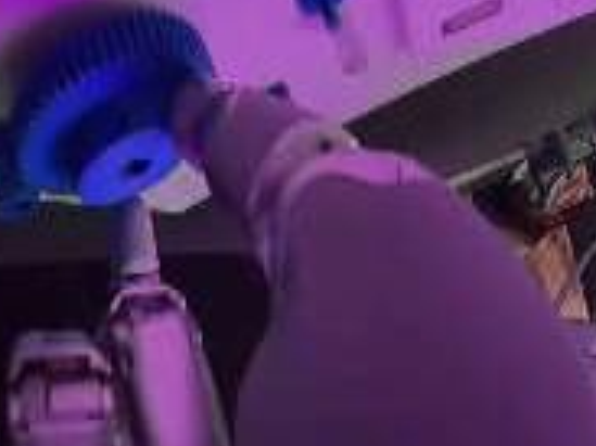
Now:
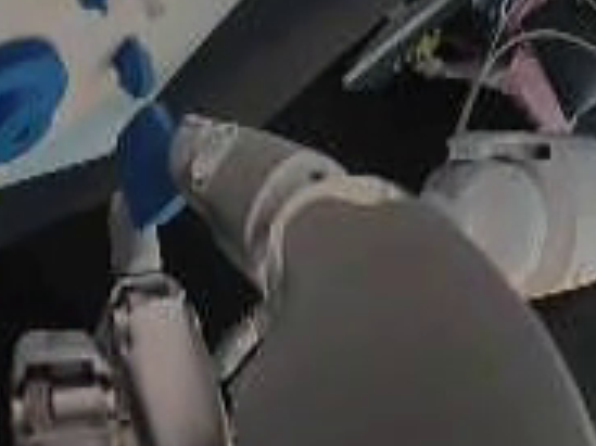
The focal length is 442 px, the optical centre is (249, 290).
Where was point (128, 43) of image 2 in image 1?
[280, 93]
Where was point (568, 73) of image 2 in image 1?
out of view
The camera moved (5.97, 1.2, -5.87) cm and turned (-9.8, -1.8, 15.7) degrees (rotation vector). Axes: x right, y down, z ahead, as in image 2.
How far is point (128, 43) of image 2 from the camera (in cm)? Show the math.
Same point in image 1: (280, 93)
Lens distortion: too large to triangulate
Depth: about 21.4 cm
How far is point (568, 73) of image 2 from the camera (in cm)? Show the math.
Same point in image 1: out of view, so can't triangulate
Depth: about 107.1 cm
